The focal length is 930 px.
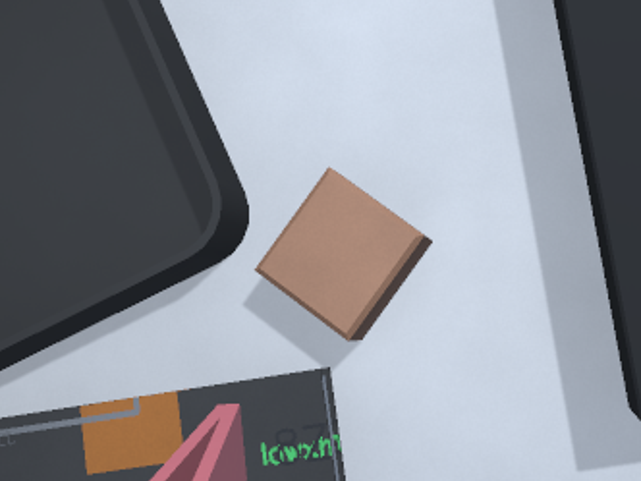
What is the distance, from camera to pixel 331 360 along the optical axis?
0.825ft

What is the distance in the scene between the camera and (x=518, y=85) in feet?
0.804

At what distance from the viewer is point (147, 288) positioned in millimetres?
254

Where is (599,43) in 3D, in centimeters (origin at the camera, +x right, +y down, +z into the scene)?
(6.4, -4.5, 20.8)

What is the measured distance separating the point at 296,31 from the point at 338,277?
74mm

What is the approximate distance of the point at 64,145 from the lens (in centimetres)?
27.2

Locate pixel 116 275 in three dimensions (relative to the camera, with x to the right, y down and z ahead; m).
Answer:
(-0.056, 0.009, 0.265)

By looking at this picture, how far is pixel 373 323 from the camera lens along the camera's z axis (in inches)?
9.74

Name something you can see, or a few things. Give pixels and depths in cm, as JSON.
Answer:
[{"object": "block", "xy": [342, 255], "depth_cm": 23.2}, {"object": "tray", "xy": [0, 163], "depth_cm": 27.6}]

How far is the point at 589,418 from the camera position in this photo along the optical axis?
0.767ft

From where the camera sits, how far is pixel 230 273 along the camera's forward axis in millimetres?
260

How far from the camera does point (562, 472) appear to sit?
0.234 meters
